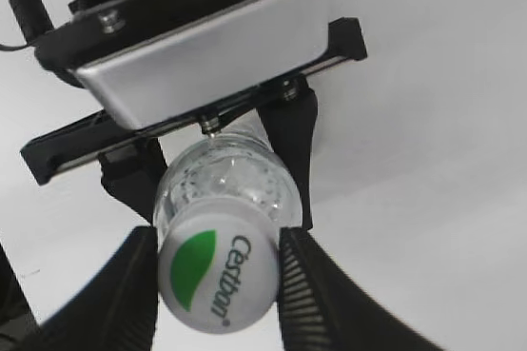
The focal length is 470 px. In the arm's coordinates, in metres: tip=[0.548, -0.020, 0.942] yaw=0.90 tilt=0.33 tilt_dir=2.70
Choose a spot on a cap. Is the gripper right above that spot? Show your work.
Cap: at (218, 281)
Spot straight below the gripper: (220, 263)
Offset right in the picture ≈ 0.001 m
Offset up in the picture ≈ 0.001 m
Picture right, in the arm's axes = (cos(yaw), sin(yaw)) = (cos(0.90), sin(0.90)) = (0.622, 0.783)
Picture up, in the arm's axes = (-sin(yaw), cos(yaw)) = (-0.783, 0.622)
Move = offset right × picture right + offset up × picture up = 0.001 × (0.622, 0.783) + 0.001 × (-0.783, 0.622) = (0.000, 0.001) m
New position = tip + move = (0.548, -0.020) + (0.000, 0.001) = (0.548, -0.019) m
Distance to move = √(0.000² + 0.001²) = 0.001 m
Lined up (within 0.02 m)? 0.001 < 0.02, so yes
